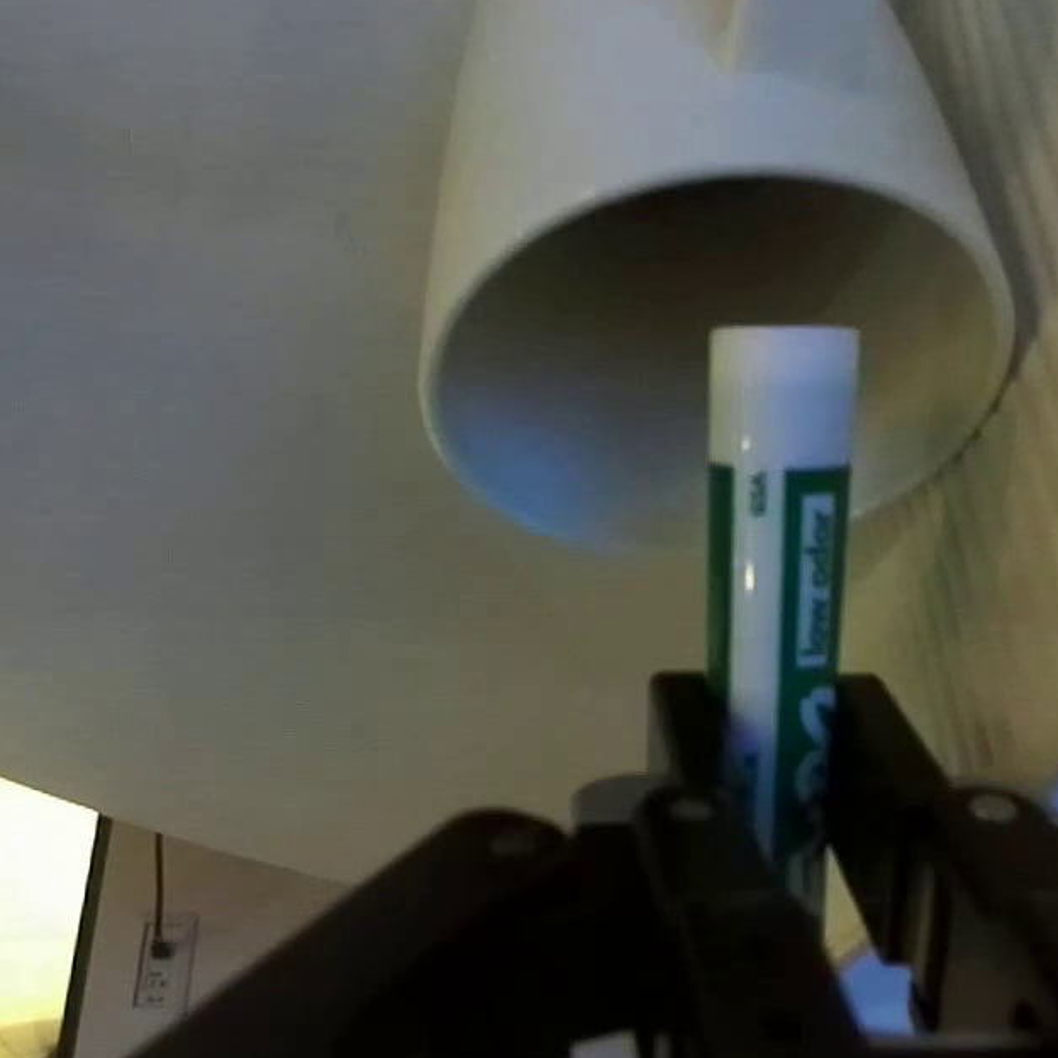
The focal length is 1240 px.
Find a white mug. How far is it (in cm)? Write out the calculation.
Location: (592, 155)
Opposite edges: (431, 256), (997, 256)
Size in the image = 997 − 431 = 566 px
Actual size ≈ 7.2 cm
Distance from the camera = focal length × actual size / size in the image = 1240 × 7.2 / 566 = 15.8 cm
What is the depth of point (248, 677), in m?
0.475
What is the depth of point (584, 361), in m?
0.207
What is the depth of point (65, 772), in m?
0.544
